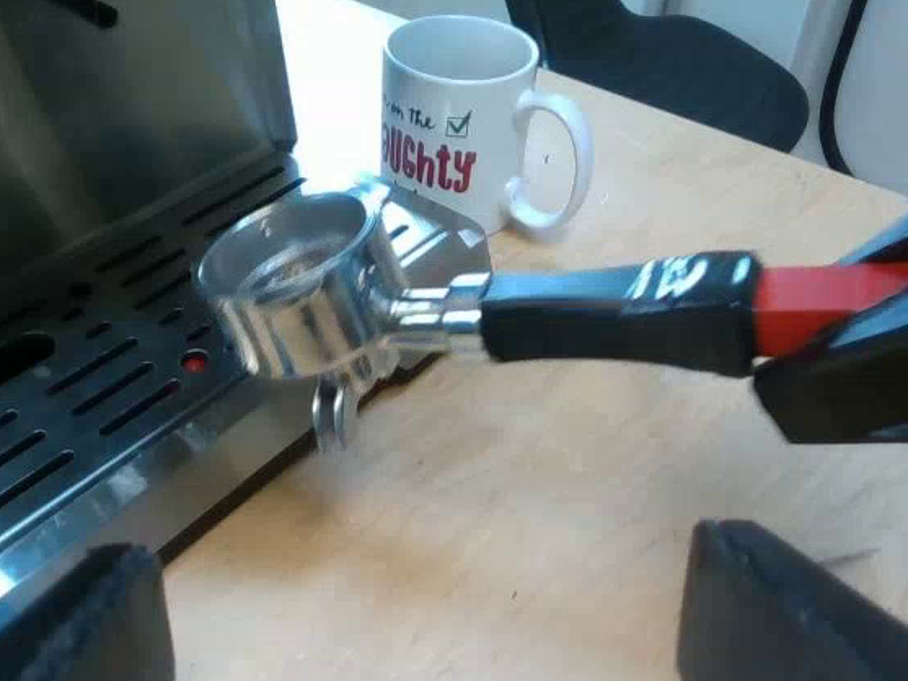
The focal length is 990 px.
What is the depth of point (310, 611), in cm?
36.9
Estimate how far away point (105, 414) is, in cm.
36.1
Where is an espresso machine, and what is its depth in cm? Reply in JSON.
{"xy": [72, 124], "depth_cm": 40.6}
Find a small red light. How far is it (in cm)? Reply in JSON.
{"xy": [196, 359], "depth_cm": 38.9}
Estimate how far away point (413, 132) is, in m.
0.51
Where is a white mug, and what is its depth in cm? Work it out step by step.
Pixel: (460, 98)
Opposite edges: (382, 123), (586, 123)
Span in the image = 586 - 382 = 204 px
True span ≈ 10.7 cm
Depth = focal length * true span / span in the image = 990 * 10.7 / 204 = 51.9 cm
